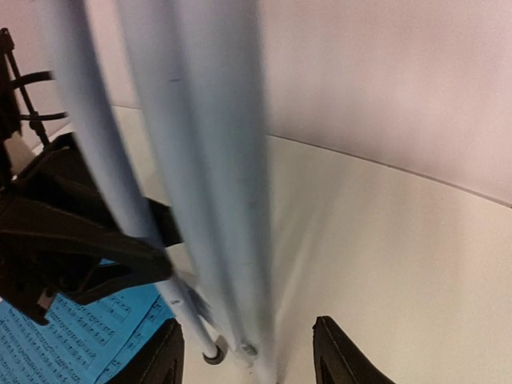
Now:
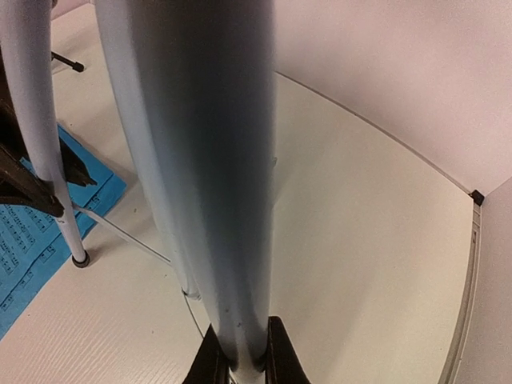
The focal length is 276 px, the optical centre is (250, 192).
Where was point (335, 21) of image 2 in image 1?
[350, 79]
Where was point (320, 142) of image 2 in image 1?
[367, 203]
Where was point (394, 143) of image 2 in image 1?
[433, 183]
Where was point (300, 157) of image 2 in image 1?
[353, 222]
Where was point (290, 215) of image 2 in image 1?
[360, 283]
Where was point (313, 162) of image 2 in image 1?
[367, 225]
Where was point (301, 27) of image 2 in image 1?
[319, 93]
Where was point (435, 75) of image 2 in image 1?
[454, 105]
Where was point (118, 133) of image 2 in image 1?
hidden
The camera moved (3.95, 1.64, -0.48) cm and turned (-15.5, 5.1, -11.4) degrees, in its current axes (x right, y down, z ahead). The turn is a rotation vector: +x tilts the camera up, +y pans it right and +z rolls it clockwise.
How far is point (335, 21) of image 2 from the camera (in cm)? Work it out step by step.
Same point in image 1: (350, 79)
Lens distortion: too large to triangulate
Estimated depth ~ 36.8 cm
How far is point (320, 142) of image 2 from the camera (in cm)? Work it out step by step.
Same point in image 1: (367, 203)
Lens distortion: too large to triangulate
Estimated depth ~ 40.2 cm
